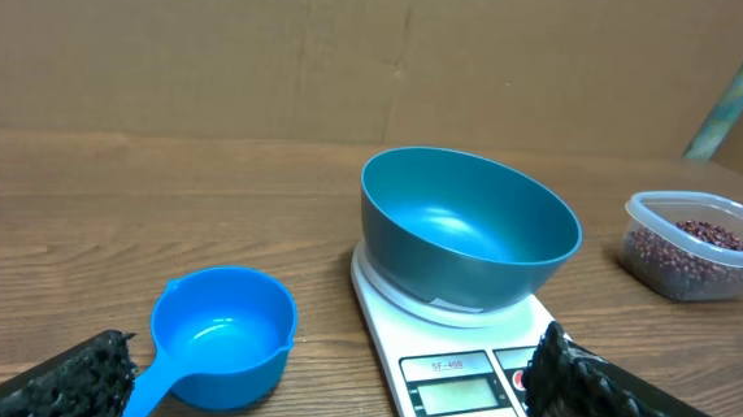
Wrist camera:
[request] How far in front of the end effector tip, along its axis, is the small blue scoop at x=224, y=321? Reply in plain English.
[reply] In the gripper's forward direction, the gap from the tips to the small blue scoop at x=224, y=321 measures 16.4 cm.
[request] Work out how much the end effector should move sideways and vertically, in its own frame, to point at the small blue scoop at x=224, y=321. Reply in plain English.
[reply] To line the gripper up with the small blue scoop at x=224, y=321 in its own frame, it should move 8.2 cm left and 13.5 cm down.
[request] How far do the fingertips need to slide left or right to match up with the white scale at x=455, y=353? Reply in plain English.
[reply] The lateral offset of the white scale at x=455, y=353 from the gripper fingertips is 8.1 cm right.
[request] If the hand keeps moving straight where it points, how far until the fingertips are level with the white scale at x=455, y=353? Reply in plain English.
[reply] The along-axis distance from the fingertips to the white scale at x=455, y=353 works out to 14.7 cm.
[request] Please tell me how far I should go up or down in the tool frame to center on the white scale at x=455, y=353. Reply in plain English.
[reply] In the end effector's frame, the vertical correction needed to align with the white scale at x=455, y=353 is 14.9 cm down.
